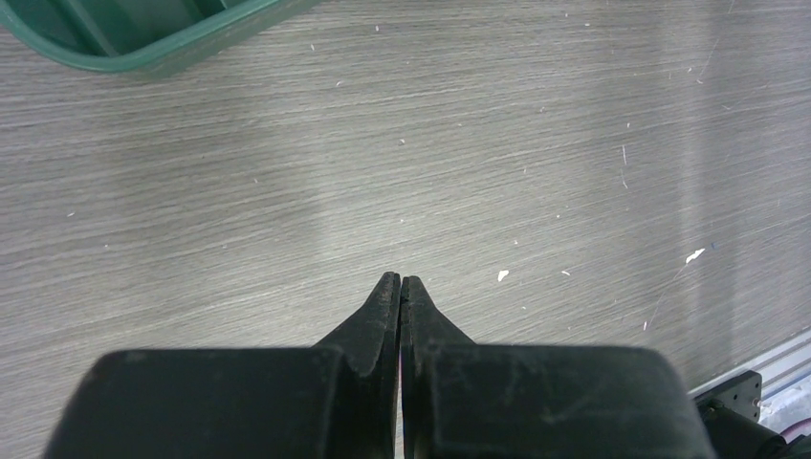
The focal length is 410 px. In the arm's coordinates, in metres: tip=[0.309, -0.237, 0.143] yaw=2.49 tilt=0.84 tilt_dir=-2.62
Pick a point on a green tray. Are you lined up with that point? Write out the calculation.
Green tray: pixel (133, 37)
Where the gripper would land, going straight down: (322, 240)
Error right in the image ≈ -0.096 m
Error up in the image ≈ 0.109 m
Image right, in the arm's axes = (cos(yaw), sin(yaw)) = (cos(2.49), sin(2.49)) = (-0.795, 0.606)
Image up, in the arm's axes = (-sin(yaw), cos(yaw)) = (-0.606, -0.795)
Move = error right × image right + error up × image up = -0.096 × (-0.795, 0.606) + 0.109 × (-0.606, -0.795) = (0.010, -0.145) m
New position = tip + move = (0.309, -0.237) + (0.010, -0.145) = (0.319, -0.382) m
Length of the move = √(0.010² + (-0.145)²) = 0.145 m
Lined up (within 0.02 m)? 0.145 ≥ 0.02, so no
